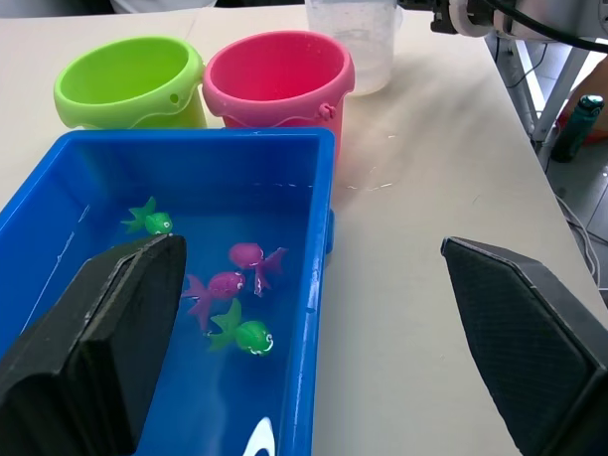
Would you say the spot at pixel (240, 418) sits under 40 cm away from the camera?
yes
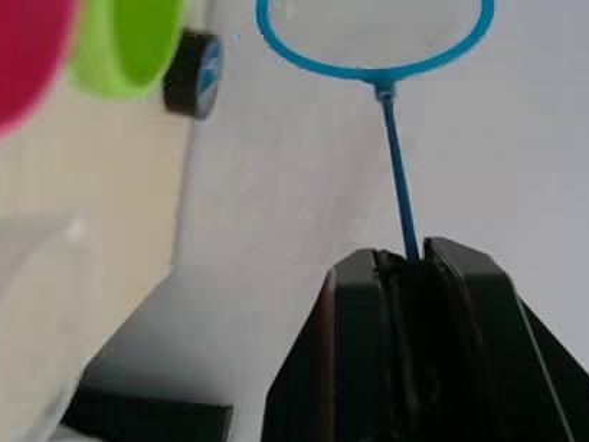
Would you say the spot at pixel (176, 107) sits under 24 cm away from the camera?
no
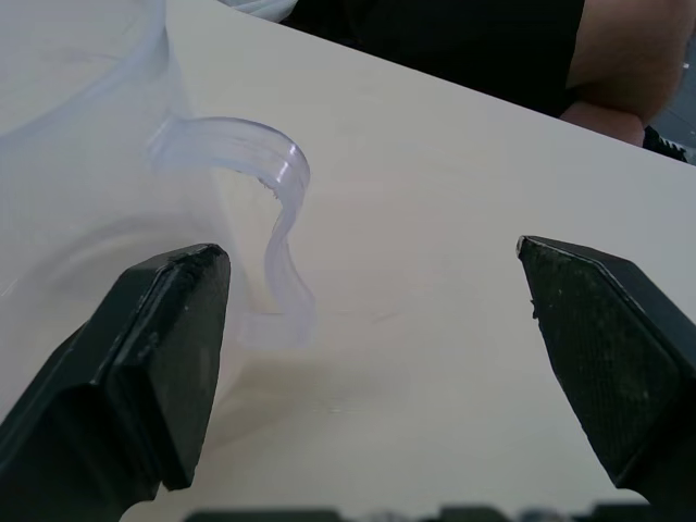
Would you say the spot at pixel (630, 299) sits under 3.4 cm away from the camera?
no
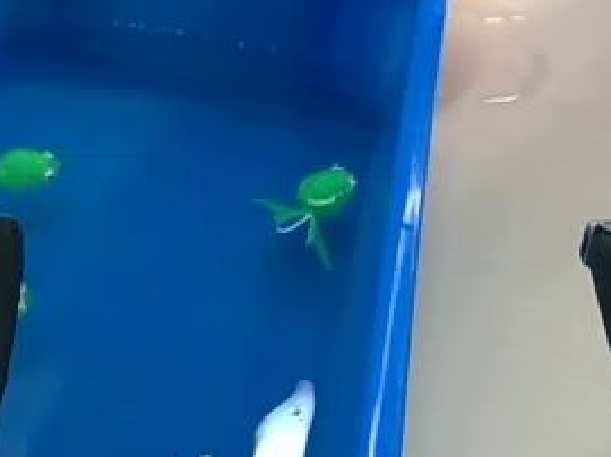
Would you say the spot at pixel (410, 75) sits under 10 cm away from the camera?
no
